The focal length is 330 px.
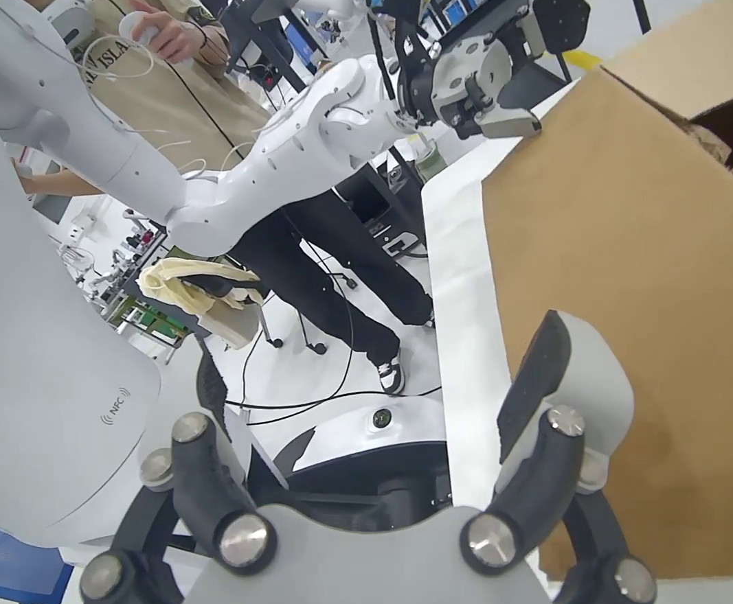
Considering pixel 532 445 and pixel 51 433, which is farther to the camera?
pixel 51 433

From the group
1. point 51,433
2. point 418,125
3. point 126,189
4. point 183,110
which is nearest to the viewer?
point 51,433

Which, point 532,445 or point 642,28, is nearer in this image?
point 532,445

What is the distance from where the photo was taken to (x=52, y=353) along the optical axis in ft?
0.896

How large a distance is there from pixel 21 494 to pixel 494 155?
2.370ft

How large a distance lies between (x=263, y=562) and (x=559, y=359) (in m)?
0.076

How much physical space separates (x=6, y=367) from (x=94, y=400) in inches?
2.75

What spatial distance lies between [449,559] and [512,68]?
0.374 m

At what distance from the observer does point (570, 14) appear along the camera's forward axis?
0.246 meters

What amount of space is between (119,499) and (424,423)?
0.498m

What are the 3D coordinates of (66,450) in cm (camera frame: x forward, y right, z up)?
(27.8, -25.5, -12.7)

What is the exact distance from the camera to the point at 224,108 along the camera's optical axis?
75.3cm

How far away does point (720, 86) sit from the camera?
0.441 feet

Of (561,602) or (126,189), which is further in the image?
(126,189)

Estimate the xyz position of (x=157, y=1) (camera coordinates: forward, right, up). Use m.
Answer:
(0.663, -0.440, 0.626)

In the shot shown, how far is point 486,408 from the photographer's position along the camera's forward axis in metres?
0.314

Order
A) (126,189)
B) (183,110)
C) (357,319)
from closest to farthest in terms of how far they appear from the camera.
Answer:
(126,189)
(183,110)
(357,319)

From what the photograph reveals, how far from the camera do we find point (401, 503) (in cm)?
62.9

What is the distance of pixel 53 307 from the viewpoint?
10.97 inches

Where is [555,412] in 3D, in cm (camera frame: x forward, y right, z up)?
(7.2, 4.2, -2.6)

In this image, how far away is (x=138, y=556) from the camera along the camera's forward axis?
0.229 feet

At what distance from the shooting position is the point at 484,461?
288 mm

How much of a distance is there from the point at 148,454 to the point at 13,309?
0.911 ft
